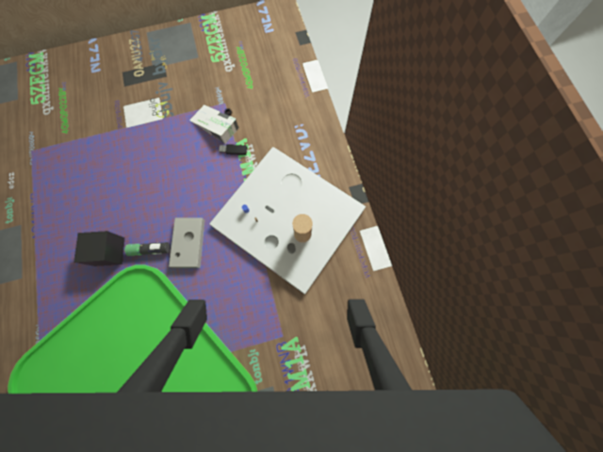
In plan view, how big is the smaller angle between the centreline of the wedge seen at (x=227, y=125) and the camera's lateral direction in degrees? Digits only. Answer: 36
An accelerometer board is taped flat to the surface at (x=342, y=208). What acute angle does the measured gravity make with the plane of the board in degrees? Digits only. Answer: 90
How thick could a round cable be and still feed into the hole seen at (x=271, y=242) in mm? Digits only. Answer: 24
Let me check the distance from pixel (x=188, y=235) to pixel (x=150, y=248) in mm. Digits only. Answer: 61
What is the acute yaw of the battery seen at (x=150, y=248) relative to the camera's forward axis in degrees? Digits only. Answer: 89
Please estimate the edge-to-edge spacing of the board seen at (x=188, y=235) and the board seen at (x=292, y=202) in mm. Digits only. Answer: 13
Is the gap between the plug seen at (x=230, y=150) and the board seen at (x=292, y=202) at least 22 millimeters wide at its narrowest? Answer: Yes.
